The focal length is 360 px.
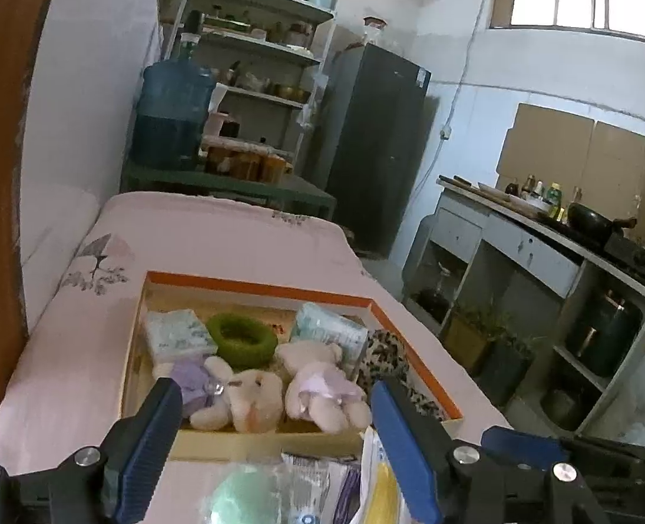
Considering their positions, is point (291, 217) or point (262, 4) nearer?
point (291, 217)

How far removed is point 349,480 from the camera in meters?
0.210

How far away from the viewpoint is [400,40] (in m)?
2.586

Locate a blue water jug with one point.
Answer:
(175, 113)

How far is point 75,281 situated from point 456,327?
1501mm

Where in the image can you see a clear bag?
[245,508]

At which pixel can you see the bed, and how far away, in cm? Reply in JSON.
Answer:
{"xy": [195, 231], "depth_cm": 63.3}

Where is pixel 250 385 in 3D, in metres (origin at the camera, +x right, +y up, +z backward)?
(-0.053, -0.092, -0.255)

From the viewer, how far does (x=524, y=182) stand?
1787mm

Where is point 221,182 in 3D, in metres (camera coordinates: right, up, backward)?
(-0.352, 0.288, -1.232)

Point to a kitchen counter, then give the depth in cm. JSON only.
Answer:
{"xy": [549, 243], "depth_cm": 118.6}

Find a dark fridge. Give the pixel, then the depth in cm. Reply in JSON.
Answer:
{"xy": [372, 143], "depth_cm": 238.7}

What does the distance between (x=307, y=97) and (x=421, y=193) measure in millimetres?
1070

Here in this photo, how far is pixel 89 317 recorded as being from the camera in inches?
12.31

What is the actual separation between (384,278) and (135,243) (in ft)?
6.664

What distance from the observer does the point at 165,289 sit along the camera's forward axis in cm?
38.6

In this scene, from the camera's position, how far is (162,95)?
3.461 ft

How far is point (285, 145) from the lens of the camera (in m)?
2.520

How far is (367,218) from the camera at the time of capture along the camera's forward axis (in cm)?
263.2

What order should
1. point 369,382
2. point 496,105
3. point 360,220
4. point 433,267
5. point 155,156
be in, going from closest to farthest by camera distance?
point 369,382, point 155,156, point 433,267, point 496,105, point 360,220

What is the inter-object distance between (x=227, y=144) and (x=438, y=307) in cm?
124.7

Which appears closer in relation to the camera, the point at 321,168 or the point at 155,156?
the point at 155,156
